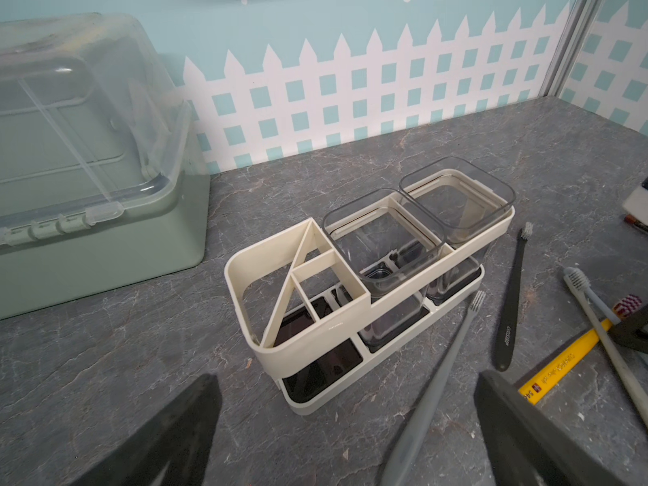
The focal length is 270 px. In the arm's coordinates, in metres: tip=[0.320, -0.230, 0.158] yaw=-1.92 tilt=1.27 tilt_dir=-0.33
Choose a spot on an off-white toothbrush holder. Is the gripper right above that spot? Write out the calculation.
Off-white toothbrush holder: at (316, 341)
Spot straight below the gripper: (358, 465)
Offset right in the picture ~ -0.021 m
Offset up in the picture ~ 0.039 m
Picture right, in the arm's axes = (cos(yaw), sin(yaw)) = (cos(-1.92), sin(-1.92)) = (-0.342, -0.940)
Picture up, in the arm's axes = (-sin(yaw), cos(yaw)) = (0.940, -0.342)
Move = offset right * picture right + offset up * picture up = -0.021 * (-0.342, -0.940) + 0.039 * (0.940, -0.342) = (0.044, 0.006) m
Target = tip + move = (0.320, -0.230) + (0.044, 0.006) = (0.364, -0.224) m
Length of the move = sqrt(0.044**2 + 0.006**2) = 0.044 m
Lined up (within 0.02 m)? 0.044 >= 0.02, so no
